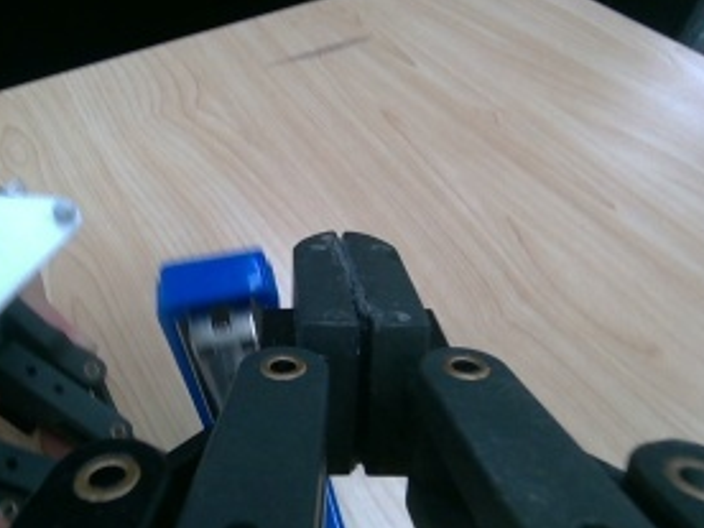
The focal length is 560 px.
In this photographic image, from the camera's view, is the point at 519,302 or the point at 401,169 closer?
the point at 519,302

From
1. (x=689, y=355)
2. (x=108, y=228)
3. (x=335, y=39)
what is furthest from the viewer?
(x=335, y=39)

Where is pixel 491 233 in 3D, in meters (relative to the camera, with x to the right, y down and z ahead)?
(0.075, -0.017, 0.311)

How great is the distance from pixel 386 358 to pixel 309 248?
29 millimetres

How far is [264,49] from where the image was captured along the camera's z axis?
16.57 inches

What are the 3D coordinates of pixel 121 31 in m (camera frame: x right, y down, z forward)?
(-0.282, -0.284, 0.645)

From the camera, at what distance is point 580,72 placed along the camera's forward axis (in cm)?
41.5

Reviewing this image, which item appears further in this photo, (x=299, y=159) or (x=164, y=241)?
(x=299, y=159)

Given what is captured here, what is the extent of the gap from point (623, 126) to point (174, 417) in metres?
0.330

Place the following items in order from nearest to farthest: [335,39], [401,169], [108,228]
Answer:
[108,228] < [401,169] < [335,39]

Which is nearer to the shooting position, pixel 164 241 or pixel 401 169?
pixel 164 241

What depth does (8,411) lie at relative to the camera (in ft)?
0.582

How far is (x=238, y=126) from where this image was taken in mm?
359

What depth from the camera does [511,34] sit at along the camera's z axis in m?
0.447

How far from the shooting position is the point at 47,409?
167 millimetres

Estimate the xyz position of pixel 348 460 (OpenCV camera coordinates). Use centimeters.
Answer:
(-0.1, 2.9, 8.2)

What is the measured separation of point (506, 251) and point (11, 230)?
242 mm

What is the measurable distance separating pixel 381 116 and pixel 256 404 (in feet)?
1.092

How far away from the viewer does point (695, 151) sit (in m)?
0.364

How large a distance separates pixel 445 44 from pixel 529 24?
0.079 m

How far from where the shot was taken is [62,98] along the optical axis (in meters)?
0.371

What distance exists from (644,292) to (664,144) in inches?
5.03

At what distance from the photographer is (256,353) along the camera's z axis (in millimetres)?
73
